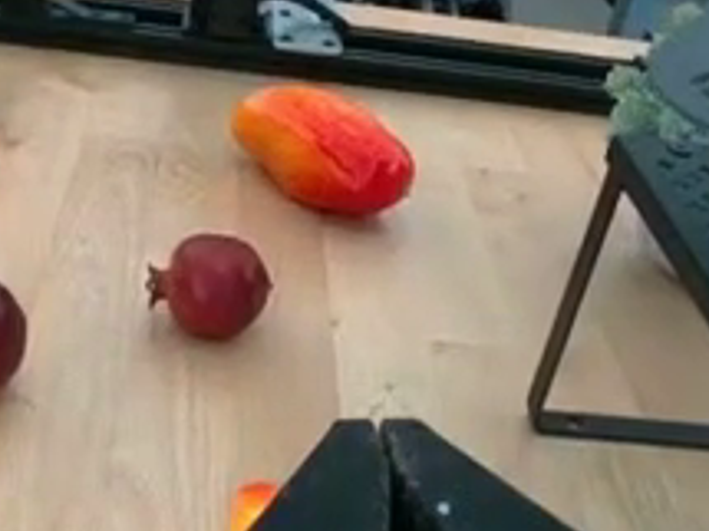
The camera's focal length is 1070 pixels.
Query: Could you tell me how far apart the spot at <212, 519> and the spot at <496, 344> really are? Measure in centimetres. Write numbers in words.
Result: Nineteen centimetres.
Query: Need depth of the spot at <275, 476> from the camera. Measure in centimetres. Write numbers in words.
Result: Forty-two centimetres.
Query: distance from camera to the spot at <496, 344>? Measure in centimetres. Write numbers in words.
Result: Fifty-three centimetres.
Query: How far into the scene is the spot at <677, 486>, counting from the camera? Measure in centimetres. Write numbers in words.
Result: Forty-six centimetres.
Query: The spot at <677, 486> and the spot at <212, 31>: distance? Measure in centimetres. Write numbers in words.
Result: Forty-six centimetres.
